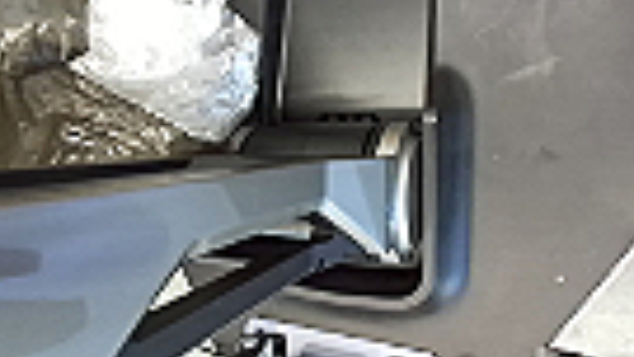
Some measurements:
The real-world distance between point <589, 91> and point <392, 317> is approximately 263 millimetres.
The real-world distance between point <251, 326> and point <542, 223> is approximately 333 millimetres.
The real-world distance between point <16, 349> and point <54, 199> is approximately 38 millimetres.
Between point <401, 143> and point <54, 199>, the nearer to the camera turns out to be point <54, 199>.
Measured from the camera, point <392, 317> is 405 millimetres away.
In camera coordinates, point <542, 223> has a depth of 345 millimetres.
